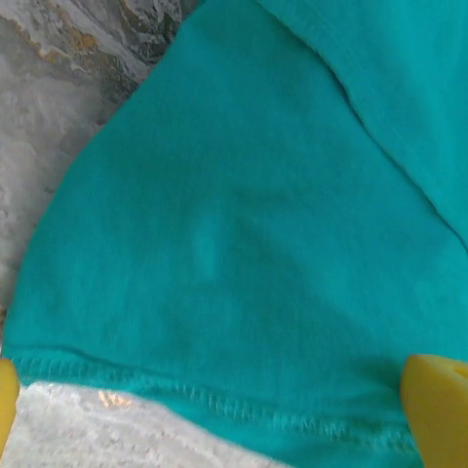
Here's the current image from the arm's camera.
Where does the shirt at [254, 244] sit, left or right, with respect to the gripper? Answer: Right.
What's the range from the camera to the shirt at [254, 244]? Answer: 110 mm.
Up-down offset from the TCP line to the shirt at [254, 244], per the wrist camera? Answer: Up by 22 mm.
